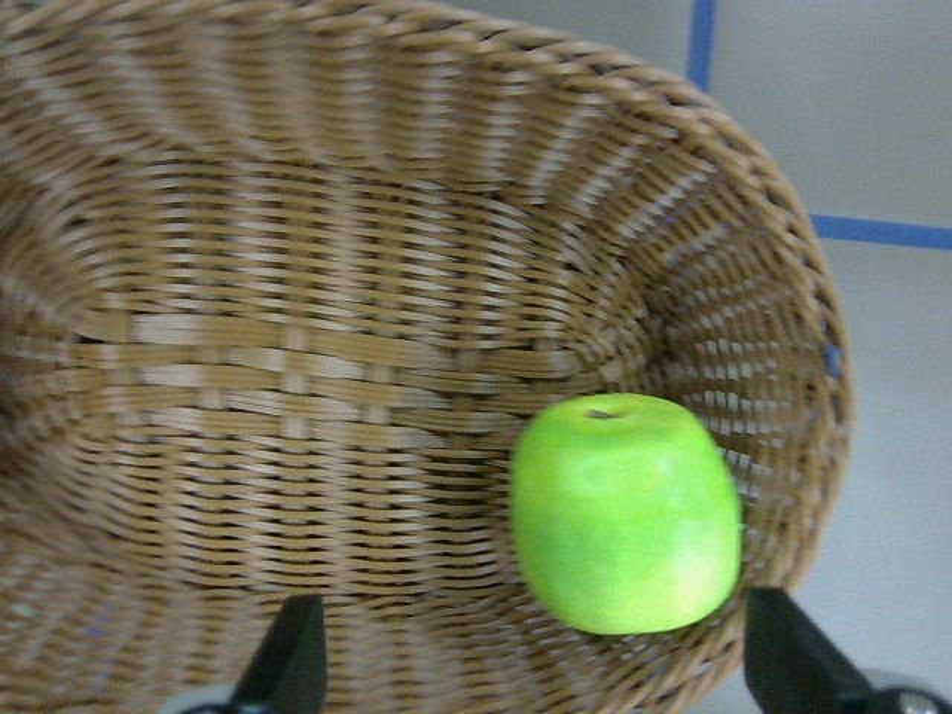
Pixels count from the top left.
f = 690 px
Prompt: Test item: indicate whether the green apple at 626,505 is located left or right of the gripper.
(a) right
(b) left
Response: (a)

